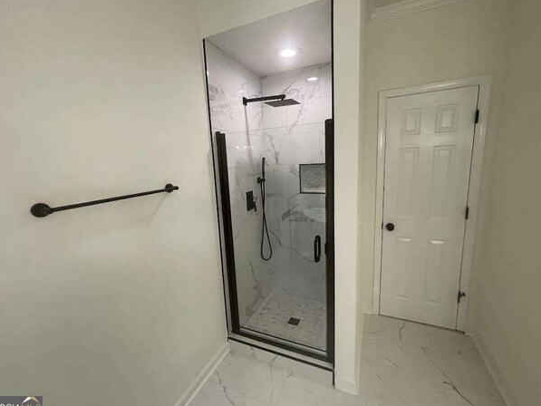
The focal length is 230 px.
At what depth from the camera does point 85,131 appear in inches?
36.1

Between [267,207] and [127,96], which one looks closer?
[127,96]

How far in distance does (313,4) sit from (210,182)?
1253 millimetres

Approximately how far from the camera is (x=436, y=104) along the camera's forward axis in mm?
1857

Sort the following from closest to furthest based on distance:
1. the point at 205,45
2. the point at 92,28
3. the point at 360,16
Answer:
1. the point at 92,28
2. the point at 360,16
3. the point at 205,45

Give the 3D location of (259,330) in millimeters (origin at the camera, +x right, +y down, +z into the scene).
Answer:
(-97, 1109, 1991)

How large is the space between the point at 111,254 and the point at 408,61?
249 cm

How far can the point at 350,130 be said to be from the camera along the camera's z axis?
1.27m

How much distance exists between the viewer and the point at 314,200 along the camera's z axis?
2.25 metres

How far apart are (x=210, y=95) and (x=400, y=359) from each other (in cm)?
252

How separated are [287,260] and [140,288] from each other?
161 centimetres

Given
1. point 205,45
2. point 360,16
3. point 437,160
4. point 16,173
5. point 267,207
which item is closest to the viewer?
point 16,173

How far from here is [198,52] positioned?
151cm

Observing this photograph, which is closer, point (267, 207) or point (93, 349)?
point (93, 349)

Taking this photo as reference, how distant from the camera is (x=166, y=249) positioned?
4.33 feet

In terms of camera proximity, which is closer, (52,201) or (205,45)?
(52,201)

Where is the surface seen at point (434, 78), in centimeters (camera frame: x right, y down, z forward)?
(131, -100, 183)

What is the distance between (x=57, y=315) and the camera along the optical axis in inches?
33.7

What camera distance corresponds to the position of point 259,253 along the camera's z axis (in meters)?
2.43

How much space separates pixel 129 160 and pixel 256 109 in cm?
159

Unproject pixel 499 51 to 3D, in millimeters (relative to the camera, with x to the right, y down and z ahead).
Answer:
(1647, -1094, 1641)

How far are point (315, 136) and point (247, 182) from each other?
76 cm

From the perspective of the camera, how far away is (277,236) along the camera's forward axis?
252 cm
